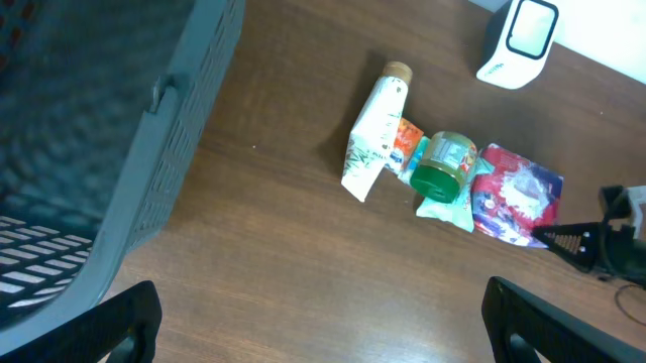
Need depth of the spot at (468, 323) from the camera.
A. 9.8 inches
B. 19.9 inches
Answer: B
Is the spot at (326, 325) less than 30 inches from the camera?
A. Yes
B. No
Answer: A
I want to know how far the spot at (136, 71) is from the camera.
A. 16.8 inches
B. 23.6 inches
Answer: A
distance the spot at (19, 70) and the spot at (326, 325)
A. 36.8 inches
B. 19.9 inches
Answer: B
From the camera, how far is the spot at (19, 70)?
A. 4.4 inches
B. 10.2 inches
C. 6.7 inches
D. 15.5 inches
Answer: D
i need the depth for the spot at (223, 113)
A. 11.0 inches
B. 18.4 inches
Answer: B
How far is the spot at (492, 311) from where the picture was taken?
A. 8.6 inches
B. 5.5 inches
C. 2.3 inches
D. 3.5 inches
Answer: D
